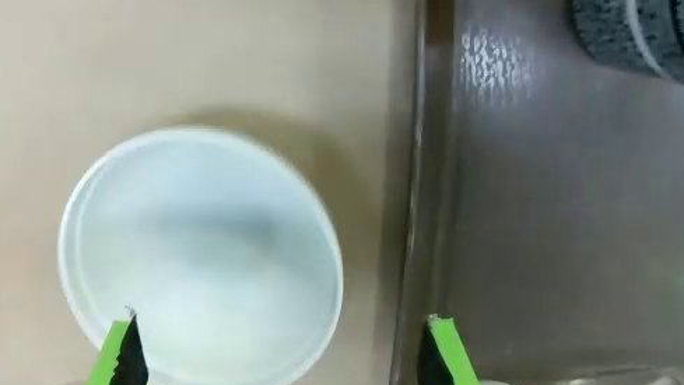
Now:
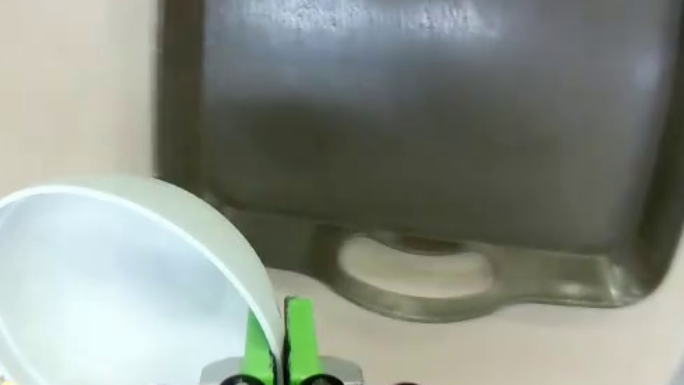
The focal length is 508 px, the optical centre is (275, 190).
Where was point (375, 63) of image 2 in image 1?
[612, 230]
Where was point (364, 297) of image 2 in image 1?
out of view
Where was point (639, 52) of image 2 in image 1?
out of view
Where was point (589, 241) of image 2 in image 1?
out of view
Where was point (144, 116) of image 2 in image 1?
[353, 301]
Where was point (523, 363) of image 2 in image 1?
out of view
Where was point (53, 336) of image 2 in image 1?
out of view
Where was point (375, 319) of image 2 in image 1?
out of view
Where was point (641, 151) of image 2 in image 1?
out of view
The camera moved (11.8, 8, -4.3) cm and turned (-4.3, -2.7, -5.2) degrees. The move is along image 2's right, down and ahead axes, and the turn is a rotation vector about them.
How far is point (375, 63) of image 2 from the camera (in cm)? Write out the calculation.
Same point in image 1: (612, 230)
Lens distortion: too large to triangulate
Depth by eye ≈ 23.9 cm
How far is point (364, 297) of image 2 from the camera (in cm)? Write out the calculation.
Same point in image 1: out of view, so can't triangulate
Depth by eye ≈ 25.3 cm
